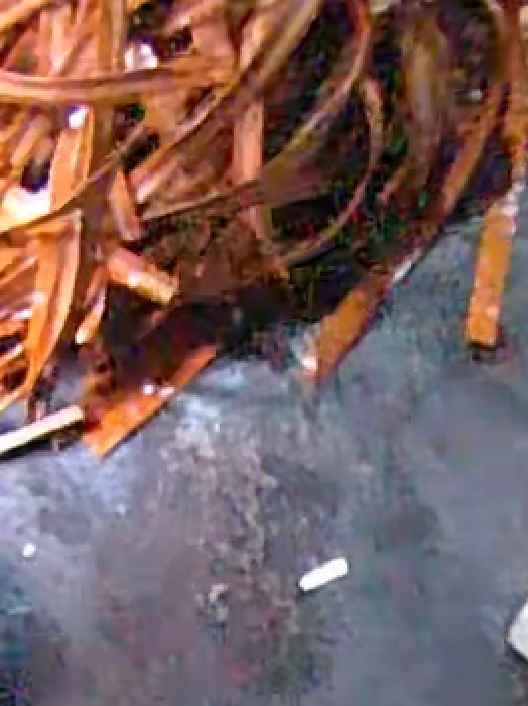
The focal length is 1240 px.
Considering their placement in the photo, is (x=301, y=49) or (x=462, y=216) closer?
(x=301, y=49)

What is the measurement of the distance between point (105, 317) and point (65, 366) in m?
0.033

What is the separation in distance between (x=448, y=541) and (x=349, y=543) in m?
0.049

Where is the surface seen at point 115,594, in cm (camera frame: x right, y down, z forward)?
(-7.1, 11.4, 58.9)

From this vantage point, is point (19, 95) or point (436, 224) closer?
point (19, 95)

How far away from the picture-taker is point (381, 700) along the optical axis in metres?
0.573

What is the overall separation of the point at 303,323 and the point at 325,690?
7.11 inches

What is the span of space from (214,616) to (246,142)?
0.227 metres

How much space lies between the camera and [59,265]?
616 mm

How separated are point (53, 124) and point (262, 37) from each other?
0.364 feet

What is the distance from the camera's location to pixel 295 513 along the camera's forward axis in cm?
61.4

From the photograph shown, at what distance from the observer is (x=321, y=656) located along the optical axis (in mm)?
582

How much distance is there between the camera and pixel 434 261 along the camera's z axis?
681 mm

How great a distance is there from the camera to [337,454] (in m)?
0.627

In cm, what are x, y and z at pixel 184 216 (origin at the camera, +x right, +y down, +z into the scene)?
(-3.9, -6.7, 60.6)

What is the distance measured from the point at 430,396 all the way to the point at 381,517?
7.5 centimetres

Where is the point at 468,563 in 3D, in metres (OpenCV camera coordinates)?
(0.098, 0.101, 0.613)

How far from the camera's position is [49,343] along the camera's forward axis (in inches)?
24.44

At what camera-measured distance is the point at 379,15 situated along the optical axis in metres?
0.648

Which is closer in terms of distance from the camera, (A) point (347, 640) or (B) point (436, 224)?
(A) point (347, 640)

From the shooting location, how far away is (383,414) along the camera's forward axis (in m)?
0.640
